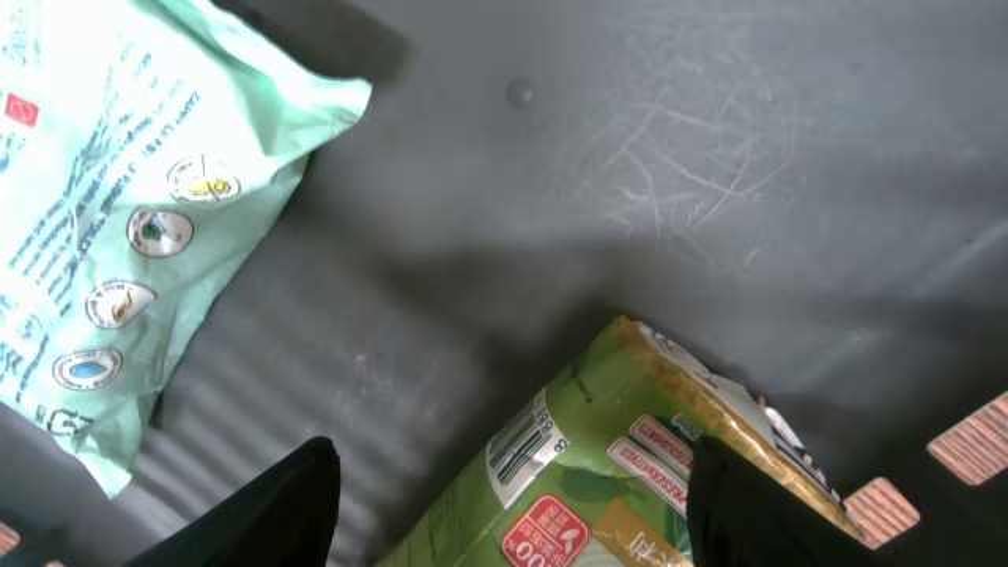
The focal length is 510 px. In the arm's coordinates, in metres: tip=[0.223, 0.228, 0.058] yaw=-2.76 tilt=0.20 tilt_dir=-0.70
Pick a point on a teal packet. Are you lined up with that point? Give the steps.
Teal packet: at (166, 117)
Spot straight below the gripper: (518, 365)
Gap right in the picture: about -0.068 m
Gap up in the picture: about 0.062 m
Picture right, in the arm's axes = (cos(yaw), sin(yaw)) = (cos(-2.76), sin(-2.76)) = (-0.928, -0.372)
Picture up, in the arm's axes = (-sin(yaw), cos(yaw)) = (0.372, -0.928)
Move = gap right * picture right + gap up * picture up = -0.068 * (-0.928, -0.372) + 0.062 * (0.372, -0.928) = (0.086, -0.032) m
Target = tip + move = (0.223, 0.228) + (0.086, -0.032) = (0.309, 0.196) m
Length of the move = sqrt(0.086^2 + (-0.032)^2) = 0.092 m
Lined up (within 0.02 m)? 0.092 >= 0.02, so no
